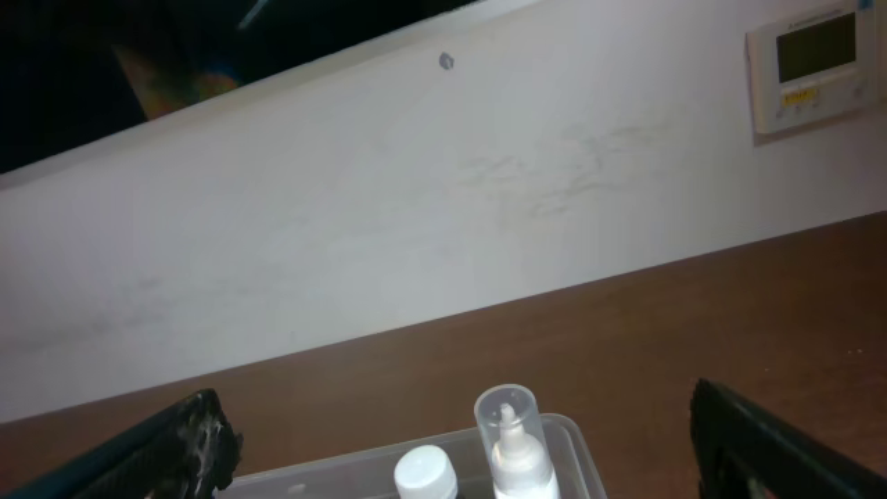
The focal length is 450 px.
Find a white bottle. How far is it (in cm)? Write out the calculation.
Pixel: (506, 413)
Endpoints: (487, 452), (543, 438)
Apparent span = √((543 - 487)² + (452 - 438)²) = 58 px
Real span ≈ 2.8 cm
Distance from the camera = focal length × real span / apparent span = 450 × 2.8 / 58 = 21.7 cm
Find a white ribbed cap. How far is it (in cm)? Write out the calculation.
Pixel: (423, 470)
Endpoints: (395, 471), (453, 471)
Apparent span = 453 - 395 = 58 px
Real span ≈ 3.0 cm
Distance from the camera = focal length × real span / apparent span = 450 × 3.0 / 58 = 23.3 cm
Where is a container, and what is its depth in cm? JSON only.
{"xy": [347, 477], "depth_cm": 28.1}
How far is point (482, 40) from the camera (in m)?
0.554
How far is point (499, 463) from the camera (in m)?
0.211
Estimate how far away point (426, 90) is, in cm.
57.8
